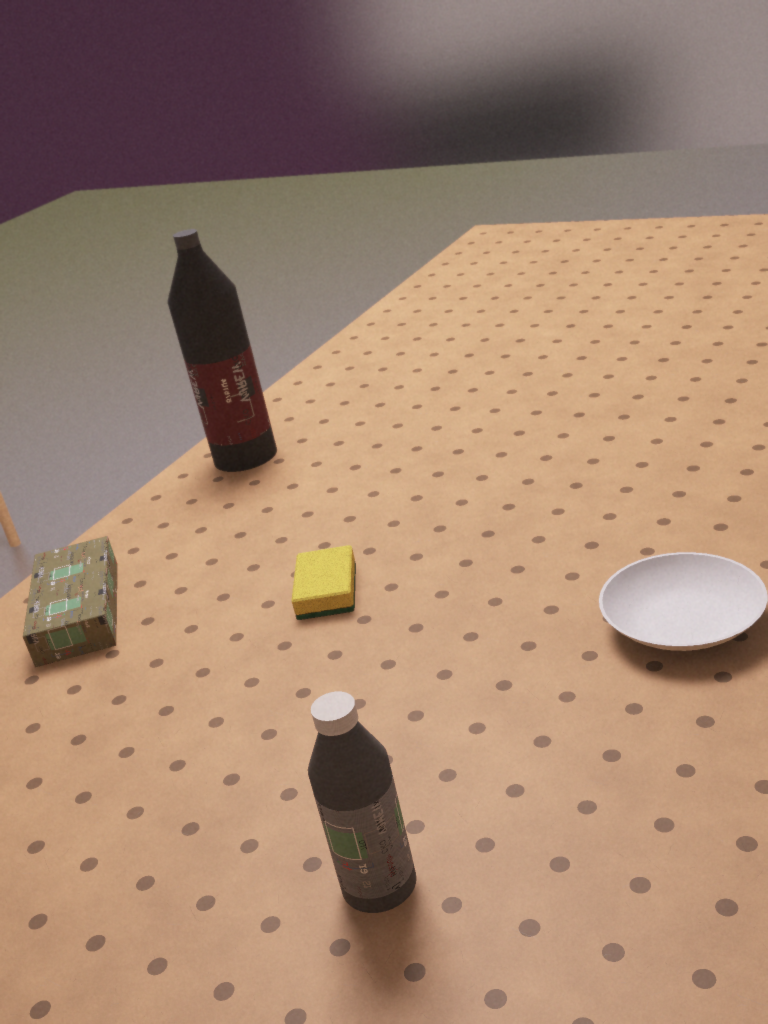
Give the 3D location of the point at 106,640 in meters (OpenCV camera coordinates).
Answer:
(-0.289, 0.134, 1.169)

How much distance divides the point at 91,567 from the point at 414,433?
47.1 cm

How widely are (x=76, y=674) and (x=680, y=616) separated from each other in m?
0.60

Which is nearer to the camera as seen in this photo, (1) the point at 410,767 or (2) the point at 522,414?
(1) the point at 410,767

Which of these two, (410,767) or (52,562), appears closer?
(410,767)

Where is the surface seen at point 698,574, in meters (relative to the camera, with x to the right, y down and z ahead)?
(0.300, 0.060, 1.069)

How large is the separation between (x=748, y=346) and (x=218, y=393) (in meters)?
0.72

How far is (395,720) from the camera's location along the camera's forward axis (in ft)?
3.24

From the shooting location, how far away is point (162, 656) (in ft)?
3.75

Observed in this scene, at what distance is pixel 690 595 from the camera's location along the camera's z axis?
106.0 cm

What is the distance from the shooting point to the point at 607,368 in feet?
5.12

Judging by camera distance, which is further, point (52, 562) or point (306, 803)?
point (52, 562)

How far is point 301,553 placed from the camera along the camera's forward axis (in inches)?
48.01

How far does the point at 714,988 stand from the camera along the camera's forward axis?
0.70 metres

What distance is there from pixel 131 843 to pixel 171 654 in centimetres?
26.0

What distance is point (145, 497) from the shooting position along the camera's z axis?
57.99 inches

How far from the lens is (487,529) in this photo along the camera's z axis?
1242 mm
